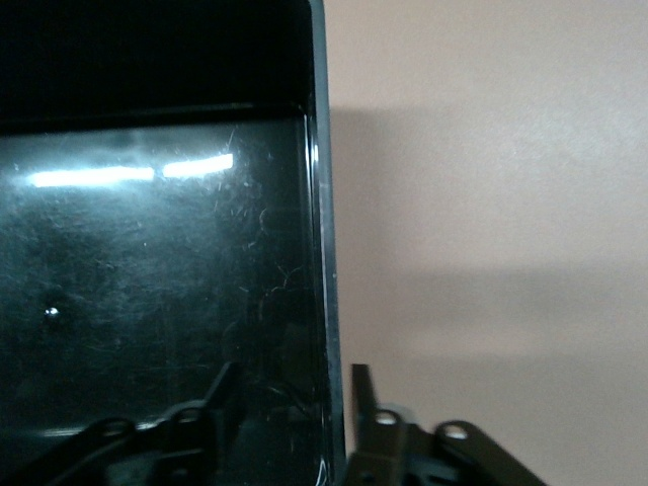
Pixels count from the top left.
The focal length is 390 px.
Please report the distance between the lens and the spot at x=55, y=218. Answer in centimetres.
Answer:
In this image, the depth of the spot at x=55, y=218 is roughly 22.1 centimetres.
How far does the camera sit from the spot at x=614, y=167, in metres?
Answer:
Along the camera's viewing axis, the spot at x=614, y=167 is 0.220 metres out.
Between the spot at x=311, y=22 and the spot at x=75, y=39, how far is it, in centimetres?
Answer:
The distance separating the spot at x=75, y=39 and the spot at x=311, y=22 is roughly 9.3 centimetres.
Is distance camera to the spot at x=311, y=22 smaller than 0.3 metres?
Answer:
yes
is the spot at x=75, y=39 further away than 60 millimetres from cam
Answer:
yes
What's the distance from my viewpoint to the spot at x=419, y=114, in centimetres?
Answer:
Looking through the camera, the spot at x=419, y=114 is about 21.9 centimetres away.
